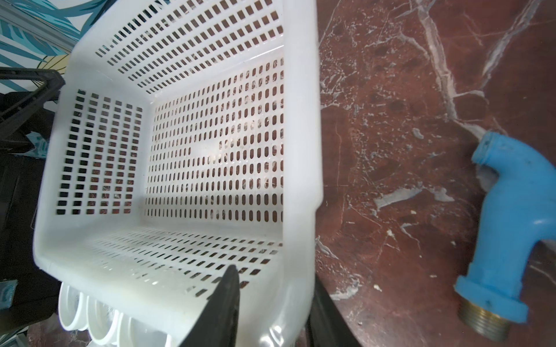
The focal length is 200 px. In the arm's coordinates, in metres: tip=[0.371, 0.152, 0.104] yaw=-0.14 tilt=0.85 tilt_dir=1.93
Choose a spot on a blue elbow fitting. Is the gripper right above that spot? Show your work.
Blue elbow fitting: at (481, 286)
Where the gripper would land: (274, 281)
Offset right in the picture ≈ 0.095 m
Offset up in the picture ≈ -0.005 m
Picture right, in the arm's axes = (cos(yaw), sin(yaw)) = (cos(-0.14), sin(-0.14)) = (0.990, -0.140)
Picture up, in the arm's axes = (-sin(yaw), cos(yaw)) = (0.140, 0.990)
Move = offset right * picture right + offset up * picture up = 0.095 * (0.990, -0.140) + (-0.005) * (0.140, 0.990) = (0.093, -0.018) m
Target = tip + move = (0.371, 0.152) + (0.093, -0.018) = (0.464, 0.134) m
Length of the move = sqrt(0.093^2 + (-0.018)^2) = 0.095 m
Lined up (within 0.02 m)? 0.095 >= 0.02, so no
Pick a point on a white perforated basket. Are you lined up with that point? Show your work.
White perforated basket: at (182, 188)
Where the gripper would land: (274, 281)
Offset right in the picture ≈ -0.183 m
Offset up in the picture ≈ 0.067 m
Picture right, in the arm's axes = (cos(yaw), sin(yaw)) = (cos(-0.14), sin(-0.14)) = (0.990, -0.140)
Picture up, in the arm's axes = (-sin(yaw), cos(yaw)) = (0.140, 0.990)
Move = offset right * picture right + offset up * picture up = -0.183 * (0.990, -0.140) + 0.067 * (0.140, 0.990) = (-0.172, 0.092) m
Target = tip + move = (0.371, 0.152) + (-0.172, 0.092) = (0.199, 0.244) m
Length of the move = sqrt((-0.172)^2 + 0.092^2) = 0.195 m
Lined up (within 0.02 m)? 0.195 >= 0.02, so no
